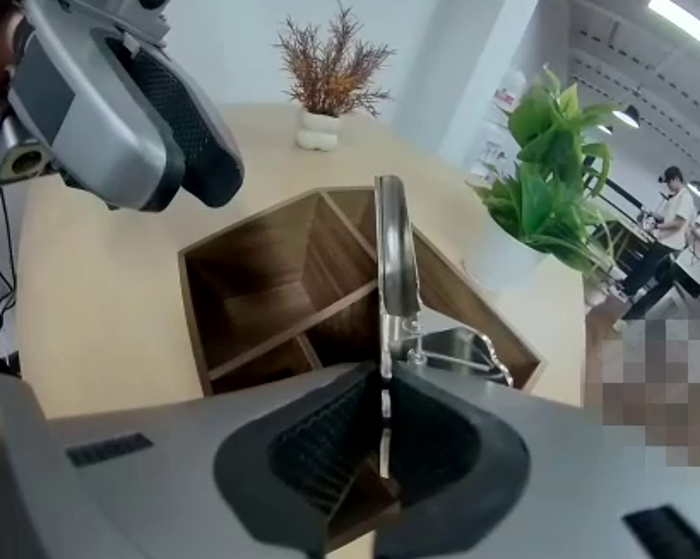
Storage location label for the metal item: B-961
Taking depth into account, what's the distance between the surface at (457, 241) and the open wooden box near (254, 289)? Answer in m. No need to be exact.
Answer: Just about 0.33m.
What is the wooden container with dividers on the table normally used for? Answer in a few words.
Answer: Storing and organizing small items
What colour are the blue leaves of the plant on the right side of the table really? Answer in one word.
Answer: Green
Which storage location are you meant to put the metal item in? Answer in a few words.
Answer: Location B-961
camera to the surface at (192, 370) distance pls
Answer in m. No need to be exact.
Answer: Roughly 0.19m.
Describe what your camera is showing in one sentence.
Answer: My gripper is holding a shiny metal object over a divided wooden box on a light-coloured table, with two potted plants behind it and a person standing in the background on the right.
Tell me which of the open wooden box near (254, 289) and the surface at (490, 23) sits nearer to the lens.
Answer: The open wooden box near (254, 289), I think.
